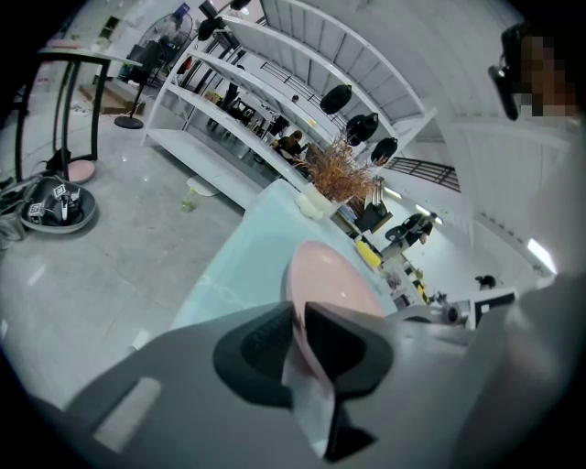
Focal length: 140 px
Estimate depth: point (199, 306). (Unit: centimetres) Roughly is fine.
about 8 centimeters
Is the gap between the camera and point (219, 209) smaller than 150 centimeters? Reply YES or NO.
YES
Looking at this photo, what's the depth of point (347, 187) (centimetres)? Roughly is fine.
about 34 centimeters
